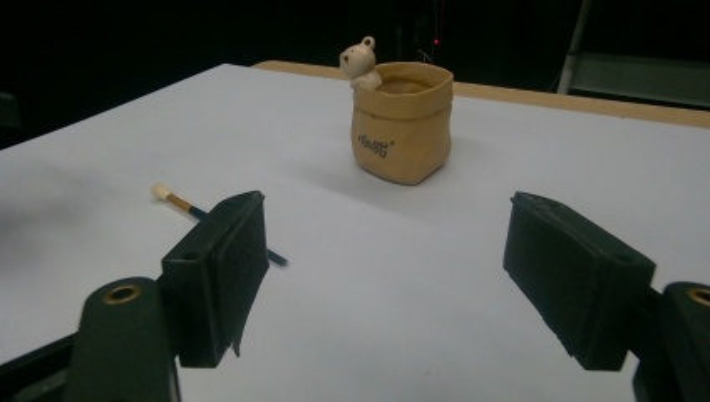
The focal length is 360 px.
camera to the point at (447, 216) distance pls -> about 0.261 m
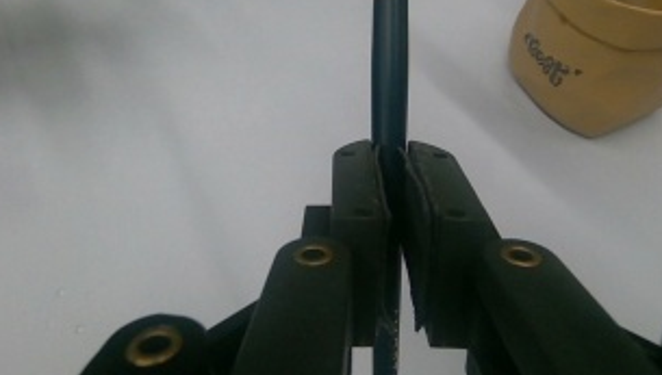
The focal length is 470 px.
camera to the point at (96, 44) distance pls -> about 0.317 m
